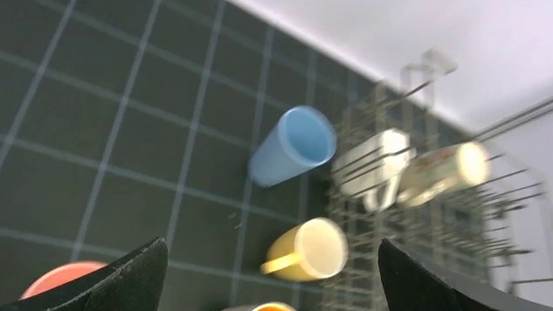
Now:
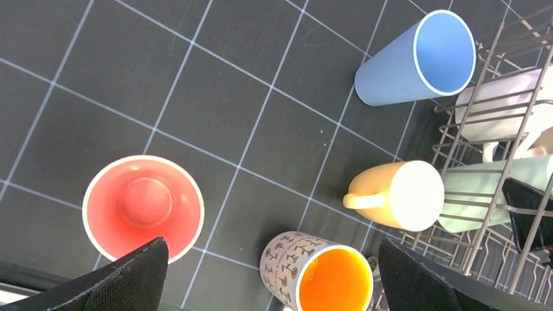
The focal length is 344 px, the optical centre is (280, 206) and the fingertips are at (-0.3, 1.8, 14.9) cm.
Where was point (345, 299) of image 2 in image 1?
out of view
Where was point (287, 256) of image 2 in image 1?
out of view
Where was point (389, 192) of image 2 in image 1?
[297, 249]
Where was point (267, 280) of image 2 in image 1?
out of view
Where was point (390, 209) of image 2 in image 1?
[304, 263]
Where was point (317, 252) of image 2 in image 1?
out of view
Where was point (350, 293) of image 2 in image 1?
out of view
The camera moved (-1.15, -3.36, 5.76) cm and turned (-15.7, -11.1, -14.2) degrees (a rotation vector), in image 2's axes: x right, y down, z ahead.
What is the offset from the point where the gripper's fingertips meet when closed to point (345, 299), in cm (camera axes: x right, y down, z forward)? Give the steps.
Match in image 1: out of view, so can't triangulate
Depth by eye ~ 37.4 cm
Right of the camera = (x - centre x) * depth / focal length = (345 - 280) * 37.4 / 344 = 7.1 cm
Down from the camera = (y - centre y) * depth / focal length = (299 - 206) * 37.4 / 344 = 10.1 cm
Offset = (right, down, depth) - fingertips = (7.1, 10.1, 37.4) - (-0.3, 1.8, 14.9) = (7.4, 8.3, 22.5) cm
Between the fingers? no
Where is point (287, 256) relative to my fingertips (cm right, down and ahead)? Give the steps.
Match in image 1: out of view, so can't triangulate
Depth by eye ~ 36.1 cm
Right of the camera = (x - centre x) * depth / focal length = (287 - 280) * 36.1 / 344 = 0.7 cm
Down from the camera = (y - centre y) * depth / focal length = (256 - 206) * 36.1 / 344 = 5.2 cm
Offset = (right, down, depth) - fingertips = (0.7, 5.2, 36.1) - (-0.3, 1.8, 14.9) = (1.0, 3.4, 21.2) cm
Between the fingers? no
